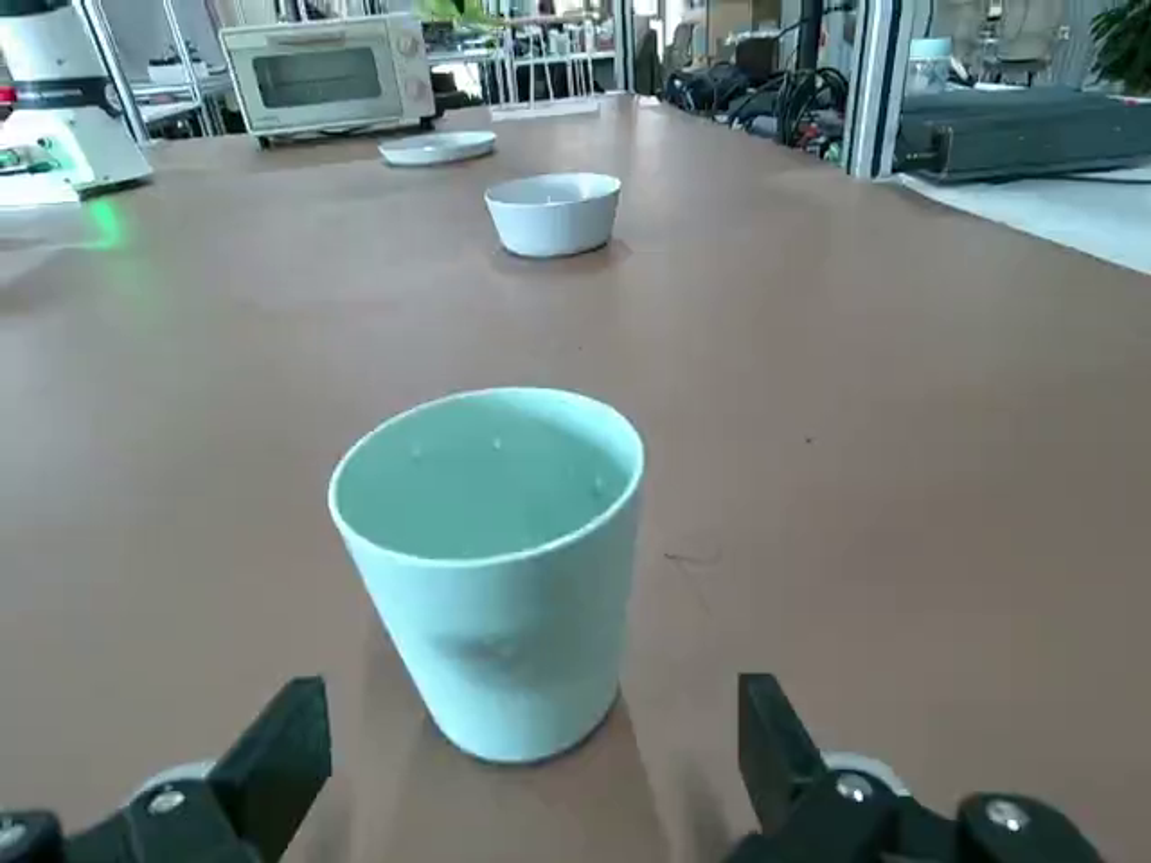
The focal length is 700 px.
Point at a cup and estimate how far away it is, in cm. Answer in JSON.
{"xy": [495, 567], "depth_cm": 14.0}
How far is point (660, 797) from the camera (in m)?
0.179
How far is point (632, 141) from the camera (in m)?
1.078
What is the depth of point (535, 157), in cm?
101.0
